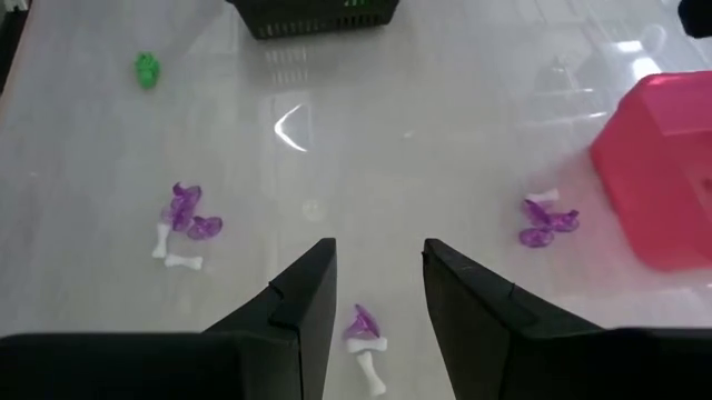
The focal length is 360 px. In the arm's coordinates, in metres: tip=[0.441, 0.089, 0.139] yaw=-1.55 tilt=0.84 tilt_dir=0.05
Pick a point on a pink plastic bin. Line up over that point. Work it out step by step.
Pink plastic bin: at (651, 149)
Where the gripper would land: (378, 325)
Offset right in the picture ≈ 0.174 m
Offset up in the picture ≈ 0.096 m
Picture right, in the arm's axes = (cos(yaw), sin(yaw)) = (cos(-1.55), sin(-1.55)) = (0.021, -1.000)
Picture up, in the arm's axes = (-sin(yaw), cos(yaw)) = (1.000, 0.021)
Move = offset right * picture right + offset up * picture up = 0.174 * (0.021, -1.000) + 0.096 * (1.000, 0.021) = (0.100, -0.172) m
Goal = tip + move = (0.441, 0.089) + (0.100, -0.172) = (0.541, -0.083) m
Distance to move = sqrt(0.100^2 + (-0.172)^2) = 0.199 m
Lined up before moving (within 0.02 m)? 0.199 >= 0.02, so no
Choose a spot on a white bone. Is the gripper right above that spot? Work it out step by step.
White bone: at (364, 359)
Where the gripper would land: (378, 325)
Offset right in the picture ≈ -0.009 m
Offset up in the picture ≈ -0.020 m
Picture right, in the arm's axes = (cos(yaw), sin(yaw)) = (cos(-1.55), sin(-1.55)) = (0.021, -1.000)
Picture up, in the arm's axes = (-sin(yaw), cos(yaw)) = (1.000, 0.021)
Move = offset right * picture right + offset up * picture up = -0.009 * (0.021, -1.000) + (-0.020) * (1.000, 0.021) = (-0.020, 0.009) m
Goal = tip + move = (0.441, 0.089) + (-0.020, 0.009) = (0.421, 0.098) m
Distance to move = sqrt((-0.020)^2 + 0.009^2) = 0.022 m
Lined up (within 0.02 m)? 0.022 >= 0.02, so no
